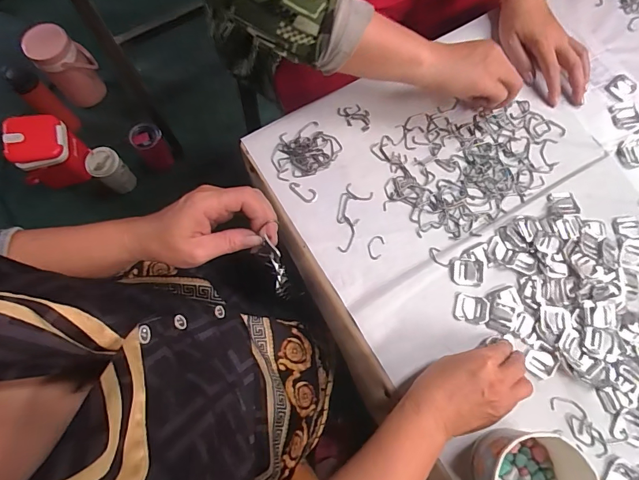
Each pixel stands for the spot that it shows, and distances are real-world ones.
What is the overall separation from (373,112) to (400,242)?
182mm

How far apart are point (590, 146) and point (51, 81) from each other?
59.49 inches

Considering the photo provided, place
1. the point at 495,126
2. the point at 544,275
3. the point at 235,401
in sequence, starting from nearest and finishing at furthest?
1. the point at 235,401
2. the point at 544,275
3. the point at 495,126

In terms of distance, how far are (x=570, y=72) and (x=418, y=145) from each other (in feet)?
0.730

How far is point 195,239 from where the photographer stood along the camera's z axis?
342 millimetres

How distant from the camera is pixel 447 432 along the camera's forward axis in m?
0.369

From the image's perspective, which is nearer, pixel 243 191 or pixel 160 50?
pixel 243 191

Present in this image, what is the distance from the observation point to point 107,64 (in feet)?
4.553

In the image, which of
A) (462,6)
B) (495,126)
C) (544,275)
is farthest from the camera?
(462,6)

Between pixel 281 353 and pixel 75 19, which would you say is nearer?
pixel 281 353

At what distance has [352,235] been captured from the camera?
1.563ft

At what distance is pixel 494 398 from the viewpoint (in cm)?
36.5

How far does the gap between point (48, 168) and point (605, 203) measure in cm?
140.8

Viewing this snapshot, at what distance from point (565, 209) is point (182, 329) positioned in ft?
1.497

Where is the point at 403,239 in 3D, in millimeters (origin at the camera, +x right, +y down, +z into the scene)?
(101, 0, 476)

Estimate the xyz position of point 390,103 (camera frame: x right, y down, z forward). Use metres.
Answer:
(0.095, -0.182, 0.533)

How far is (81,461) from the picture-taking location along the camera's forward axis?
0.181 metres

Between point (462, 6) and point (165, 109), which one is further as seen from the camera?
point (165, 109)

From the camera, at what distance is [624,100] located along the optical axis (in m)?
0.538

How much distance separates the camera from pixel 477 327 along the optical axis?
1.460 ft

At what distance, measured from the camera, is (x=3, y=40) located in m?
1.575

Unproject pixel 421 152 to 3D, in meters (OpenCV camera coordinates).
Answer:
(0.131, -0.112, 0.511)

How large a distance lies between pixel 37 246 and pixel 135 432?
0.799 feet
